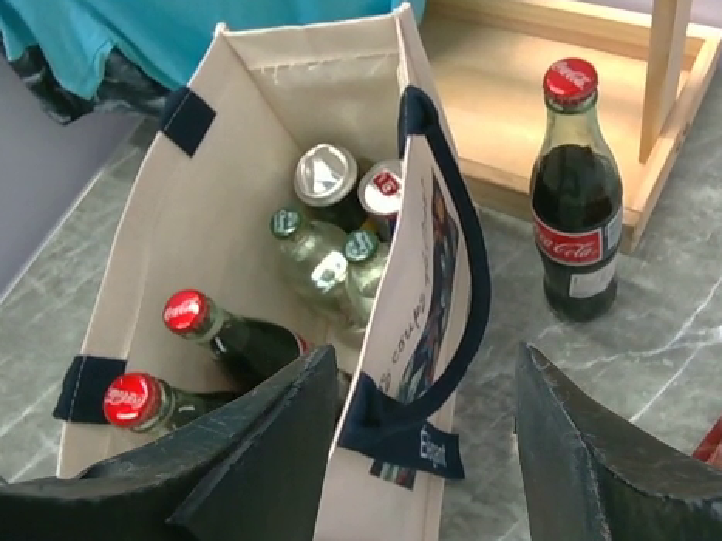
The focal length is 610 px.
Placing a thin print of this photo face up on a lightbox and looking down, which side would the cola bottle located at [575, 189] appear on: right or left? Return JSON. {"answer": "right"}
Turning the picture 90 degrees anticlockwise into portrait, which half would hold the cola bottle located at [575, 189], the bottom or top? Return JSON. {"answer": "top"}
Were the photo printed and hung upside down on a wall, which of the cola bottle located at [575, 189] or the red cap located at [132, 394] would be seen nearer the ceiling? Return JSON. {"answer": "the red cap"}
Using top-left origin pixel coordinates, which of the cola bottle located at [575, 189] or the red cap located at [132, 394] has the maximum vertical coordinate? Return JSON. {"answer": "the red cap"}
